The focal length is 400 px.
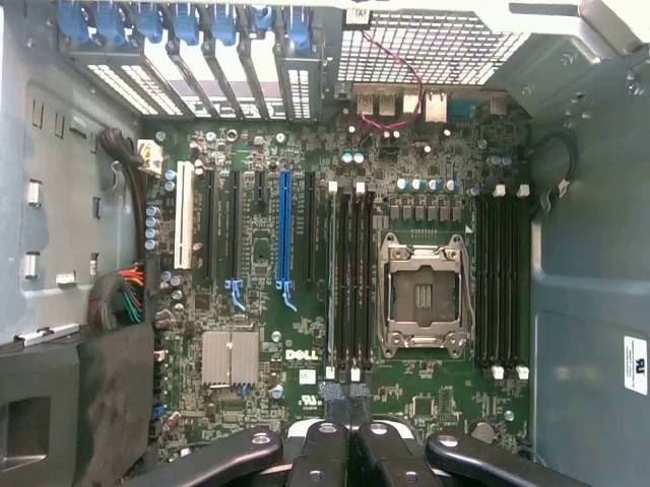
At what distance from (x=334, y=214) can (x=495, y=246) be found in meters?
0.14

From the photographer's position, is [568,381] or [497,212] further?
[497,212]

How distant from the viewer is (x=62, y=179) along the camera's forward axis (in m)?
0.24

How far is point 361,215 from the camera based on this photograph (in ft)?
1.11

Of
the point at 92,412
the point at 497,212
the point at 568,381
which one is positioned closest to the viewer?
the point at 92,412

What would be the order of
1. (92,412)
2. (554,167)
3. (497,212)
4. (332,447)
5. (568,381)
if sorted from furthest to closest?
(497,212) > (554,167) > (568,381) > (92,412) > (332,447)

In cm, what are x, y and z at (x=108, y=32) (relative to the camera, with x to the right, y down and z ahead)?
(-12.0, -12.0, 22.0)

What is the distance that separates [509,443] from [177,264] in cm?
31.6

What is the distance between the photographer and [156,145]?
32.6 centimetres

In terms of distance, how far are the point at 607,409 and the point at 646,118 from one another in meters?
0.18

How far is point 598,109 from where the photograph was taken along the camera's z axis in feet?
0.86

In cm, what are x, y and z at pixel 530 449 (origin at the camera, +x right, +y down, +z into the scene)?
(17.2, 16.9, 33.0)

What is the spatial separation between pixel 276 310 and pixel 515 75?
252 millimetres

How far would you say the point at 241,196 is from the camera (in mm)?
335

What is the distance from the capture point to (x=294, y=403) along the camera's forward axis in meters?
0.33

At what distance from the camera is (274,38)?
230mm

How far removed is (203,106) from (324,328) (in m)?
0.20

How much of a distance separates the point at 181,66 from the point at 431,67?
17.0 cm

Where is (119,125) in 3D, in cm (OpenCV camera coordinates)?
(-15.7, -9.4, 30.3)

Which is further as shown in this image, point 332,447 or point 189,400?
point 189,400

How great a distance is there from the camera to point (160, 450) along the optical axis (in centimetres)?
32.4

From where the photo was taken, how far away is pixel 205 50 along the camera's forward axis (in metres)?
0.23

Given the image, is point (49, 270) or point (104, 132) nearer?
point (49, 270)
